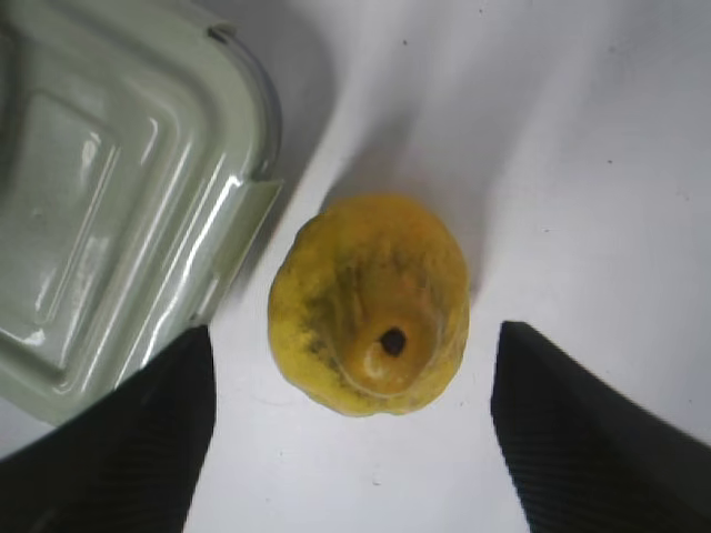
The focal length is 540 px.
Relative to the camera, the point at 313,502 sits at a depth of 25 cm.
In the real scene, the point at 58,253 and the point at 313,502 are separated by 16 cm, point to point.
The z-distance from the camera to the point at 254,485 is 25 cm.
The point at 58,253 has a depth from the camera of 17 cm.
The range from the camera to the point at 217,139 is 15 cm.
